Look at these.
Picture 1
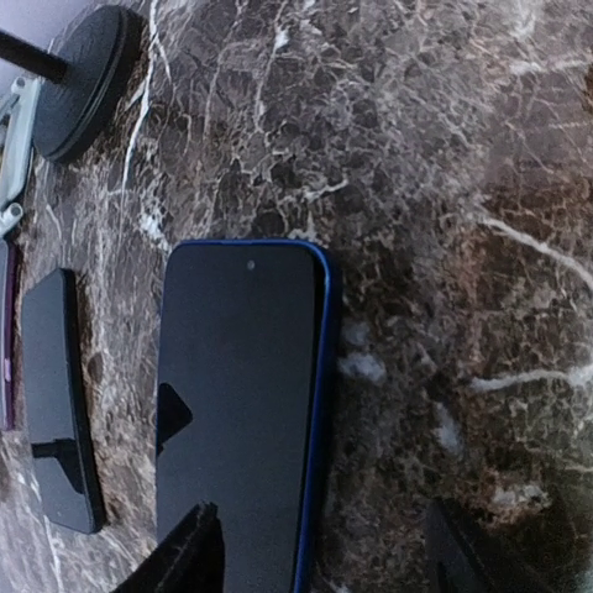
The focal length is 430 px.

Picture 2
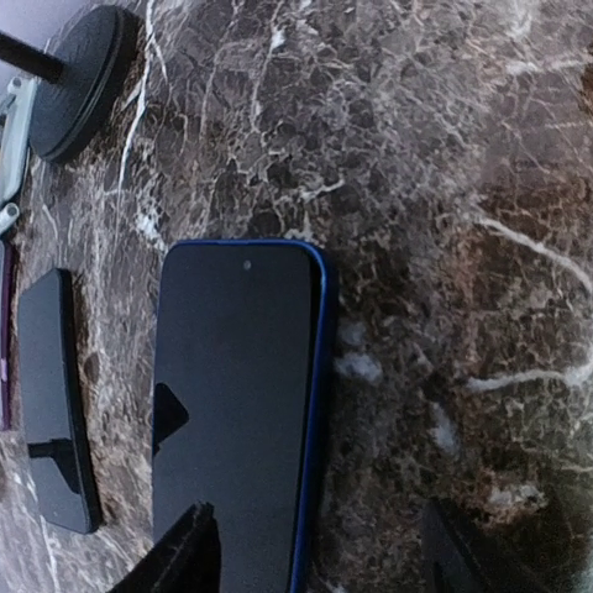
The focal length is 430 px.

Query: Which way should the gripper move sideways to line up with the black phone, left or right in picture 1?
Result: Left
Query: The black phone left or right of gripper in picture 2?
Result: Left
